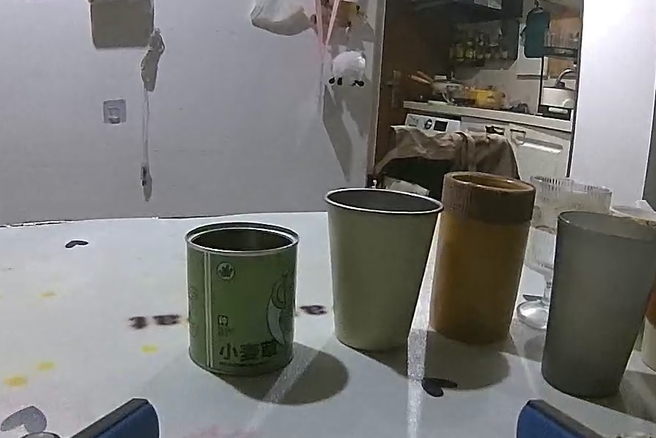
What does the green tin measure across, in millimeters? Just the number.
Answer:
69
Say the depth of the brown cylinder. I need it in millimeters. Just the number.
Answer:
390
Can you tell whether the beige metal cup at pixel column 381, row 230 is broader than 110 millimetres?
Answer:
nope
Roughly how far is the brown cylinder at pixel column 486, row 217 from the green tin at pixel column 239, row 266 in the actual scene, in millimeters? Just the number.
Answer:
184
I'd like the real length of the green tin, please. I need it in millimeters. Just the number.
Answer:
106
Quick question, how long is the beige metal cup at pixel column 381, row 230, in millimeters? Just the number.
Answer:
125
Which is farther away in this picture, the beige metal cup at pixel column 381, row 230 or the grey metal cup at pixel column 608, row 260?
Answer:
beige metal cup
